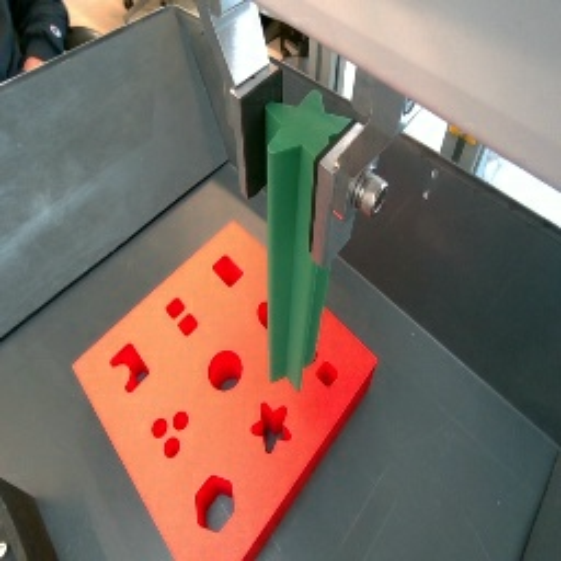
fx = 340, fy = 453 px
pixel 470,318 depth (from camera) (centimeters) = 38.0
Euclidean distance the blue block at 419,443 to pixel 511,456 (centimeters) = Blue block not found.
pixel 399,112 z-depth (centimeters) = 9.5
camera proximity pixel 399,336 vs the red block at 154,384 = red block at 154,384
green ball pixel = Green ball not visible.
